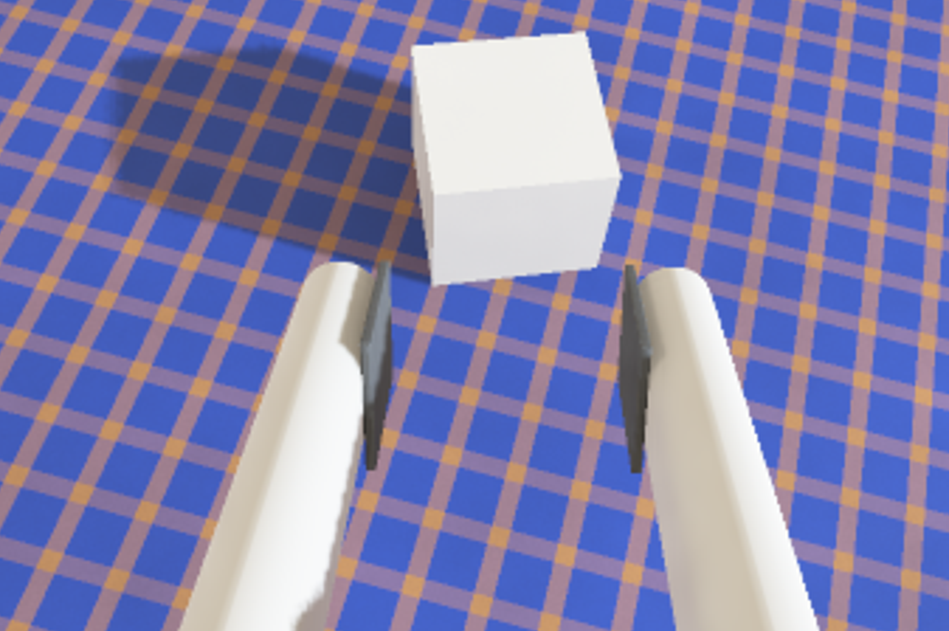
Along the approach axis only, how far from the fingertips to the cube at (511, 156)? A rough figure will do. around 8 cm
